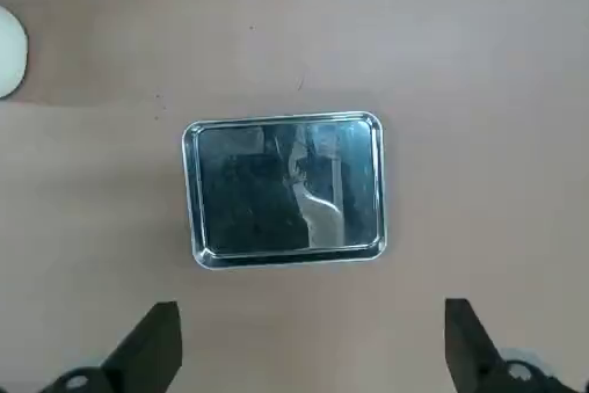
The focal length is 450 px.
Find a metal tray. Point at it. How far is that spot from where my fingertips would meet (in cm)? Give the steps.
Where the fingertips would meet: at (316, 303), depth: about 15.6 cm
Metal tray: at (286, 189), depth: about 61.5 cm
Ahead = object depth - fingertip depth = 61.5 - 15.6 = 45.9 cm
Right of the fingertips: about -6.6 cm
Down from the fingertips: about 0.5 cm
Straight-line distance = sqrt(ahead^2 + right^2 + down^2) = sqrt(45.9^2 + (-6.6)^2 + 0.5^2) = 46.4 cm
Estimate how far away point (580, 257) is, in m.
0.642
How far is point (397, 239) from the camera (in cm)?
63.3
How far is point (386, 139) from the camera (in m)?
0.616
